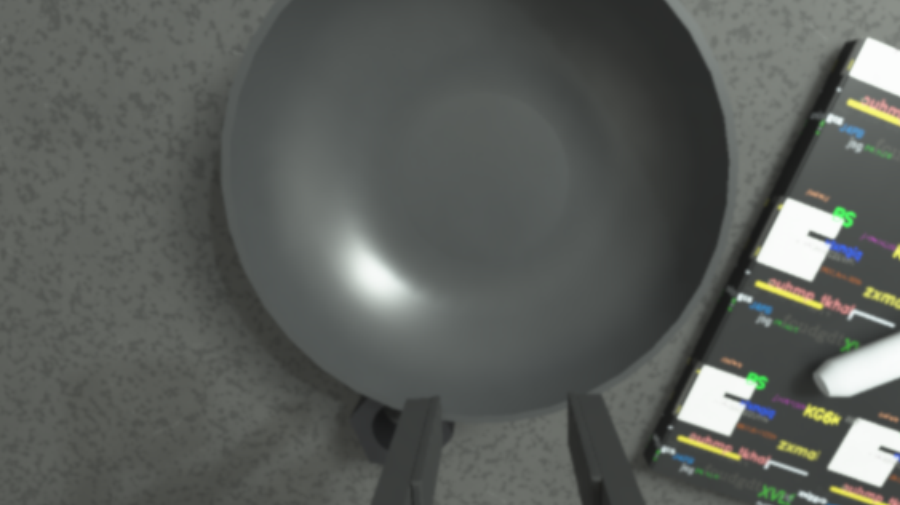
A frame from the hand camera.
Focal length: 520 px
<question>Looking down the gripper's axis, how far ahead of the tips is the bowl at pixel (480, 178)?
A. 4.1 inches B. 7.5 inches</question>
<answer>A. 4.1 inches</answer>
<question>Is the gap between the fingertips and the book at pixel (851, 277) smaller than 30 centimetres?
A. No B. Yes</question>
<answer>B. Yes</answer>
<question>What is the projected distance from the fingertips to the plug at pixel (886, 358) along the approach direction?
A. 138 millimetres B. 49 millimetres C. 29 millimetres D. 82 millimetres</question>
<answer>D. 82 millimetres</answer>
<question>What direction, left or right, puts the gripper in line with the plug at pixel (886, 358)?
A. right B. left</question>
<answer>A. right</answer>
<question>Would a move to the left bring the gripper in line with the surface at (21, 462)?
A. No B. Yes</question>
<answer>B. Yes</answer>
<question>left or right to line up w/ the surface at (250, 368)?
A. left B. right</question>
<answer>A. left</answer>
